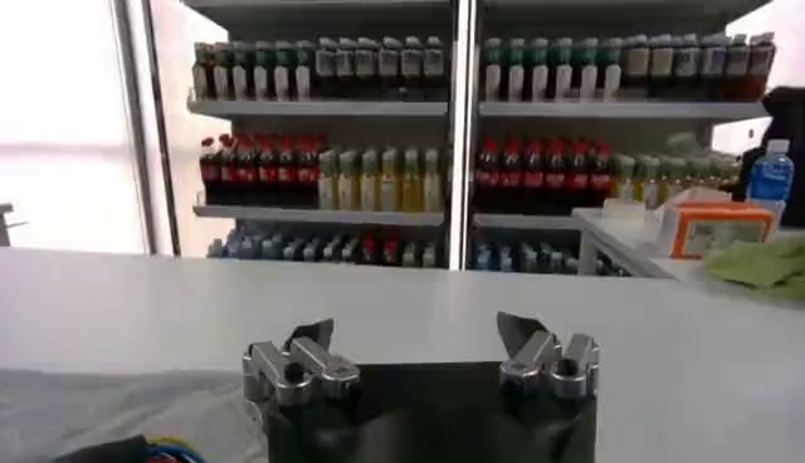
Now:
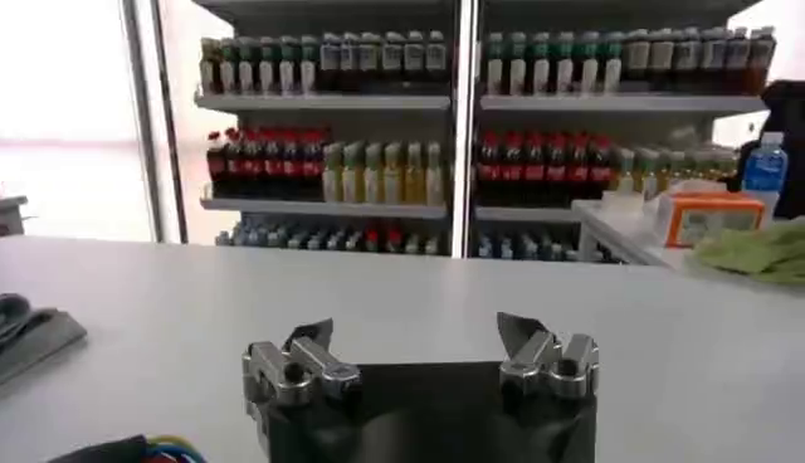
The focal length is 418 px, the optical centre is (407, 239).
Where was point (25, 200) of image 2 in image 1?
[11, 208]
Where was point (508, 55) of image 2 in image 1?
[507, 61]
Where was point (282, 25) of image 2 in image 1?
[276, 30]
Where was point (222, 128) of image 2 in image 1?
[215, 135]
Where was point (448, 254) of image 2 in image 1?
[446, 263]
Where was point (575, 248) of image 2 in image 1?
[575, 256]
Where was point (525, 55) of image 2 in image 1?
[523, 61]
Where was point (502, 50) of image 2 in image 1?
[500, 56]
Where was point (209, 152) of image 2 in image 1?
[202, 159]
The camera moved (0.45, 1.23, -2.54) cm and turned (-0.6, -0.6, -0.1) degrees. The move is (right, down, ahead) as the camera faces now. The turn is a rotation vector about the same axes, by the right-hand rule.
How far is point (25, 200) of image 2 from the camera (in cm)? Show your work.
Match in image 1: (11, 208)
Lens distortion: small
With the camera's turn undone = (11, 208) rotated by (0.6, 0.6, 0.1) degrees = (19, 203)
Parallax in x = 19 - 25 = -6 px, too small to triangulate
Depth by eye ≈ 122.5 cm
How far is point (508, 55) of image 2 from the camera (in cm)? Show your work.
Match in image 1: (507, 61)
Lens distortion: small
With the camera's turn undone = (507, 61) rotated by (0.6, 0.6, 0.1) degrees = (512, 56)
Parallax in x = 512 - 508 = 4 px, too small to triangulate
Depth by eye ≈ 133.1 cm
